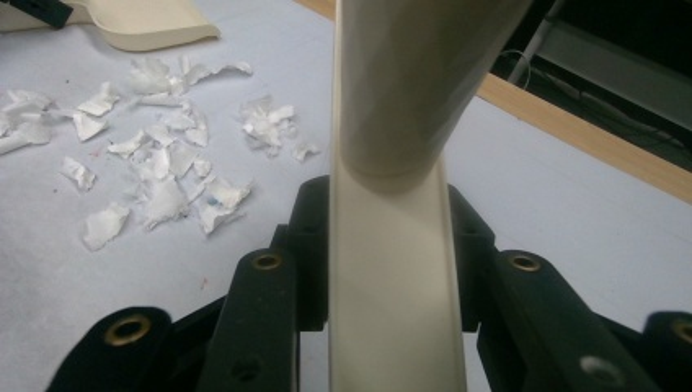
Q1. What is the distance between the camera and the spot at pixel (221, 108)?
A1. The estimated depth of the spot at pixel (221, 108) from the camera is 298 mm.

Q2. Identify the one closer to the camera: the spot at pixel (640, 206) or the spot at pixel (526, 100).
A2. Of the spot at pixel (640, 206) and the spot at pixel (526, 100), nearest the camera position is the spot at pixel (640, 206).

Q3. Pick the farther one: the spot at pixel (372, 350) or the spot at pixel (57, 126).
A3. In terms of distance to the camera, between the spot at pixel (372, 350) and the spot at pixel (57, 126) the larger belongs to the spot at pixel (57, 126).

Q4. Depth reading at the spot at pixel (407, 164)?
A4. The spot at pixel (407, 164) has a depth from the camera of 82 mm.

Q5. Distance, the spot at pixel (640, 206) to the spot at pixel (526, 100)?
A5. The vector from the spot at pixel (640, 206) to the spot at pixel (526, 100) has a length of 171 mm.

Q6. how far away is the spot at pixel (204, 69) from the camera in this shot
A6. From where the picture was taken, the spot at pixel (204, 69) is about 328 mm away.

